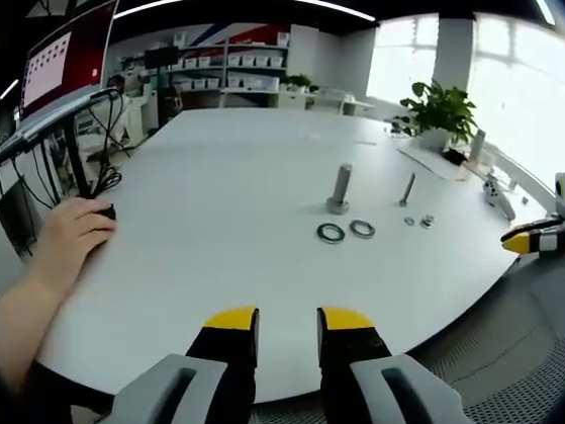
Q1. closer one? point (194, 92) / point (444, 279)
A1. Point (444, 279).

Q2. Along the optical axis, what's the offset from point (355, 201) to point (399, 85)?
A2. 236.7 centimeters.

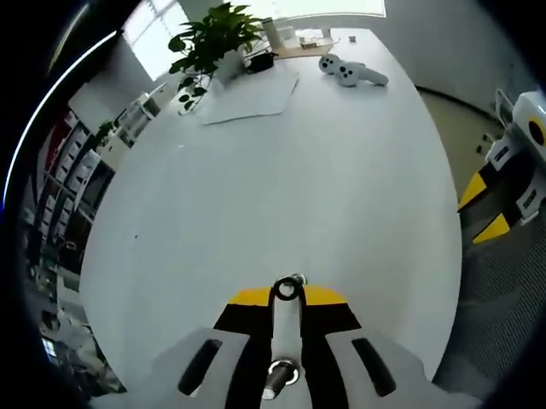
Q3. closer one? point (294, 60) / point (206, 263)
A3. Point (206, 263).

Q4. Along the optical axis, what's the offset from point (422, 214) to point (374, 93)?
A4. 12.9 centimeters.

